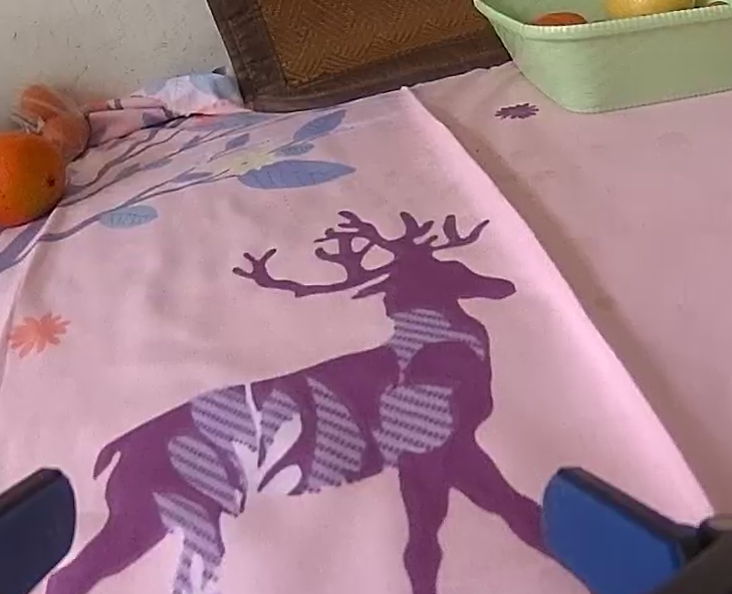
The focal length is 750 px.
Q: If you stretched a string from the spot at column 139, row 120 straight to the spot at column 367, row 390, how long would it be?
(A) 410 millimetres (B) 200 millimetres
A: (A)
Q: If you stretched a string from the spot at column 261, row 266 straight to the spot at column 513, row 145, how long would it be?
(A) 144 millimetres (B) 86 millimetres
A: (A)
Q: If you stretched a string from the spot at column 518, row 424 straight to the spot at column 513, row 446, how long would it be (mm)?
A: 8 millimetres
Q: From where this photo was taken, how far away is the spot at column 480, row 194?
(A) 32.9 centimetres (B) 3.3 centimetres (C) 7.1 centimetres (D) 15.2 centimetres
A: (A)
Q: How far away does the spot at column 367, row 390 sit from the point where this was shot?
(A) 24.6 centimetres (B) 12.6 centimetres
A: (A)
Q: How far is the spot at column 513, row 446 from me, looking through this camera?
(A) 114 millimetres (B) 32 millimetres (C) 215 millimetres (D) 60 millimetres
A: (C)
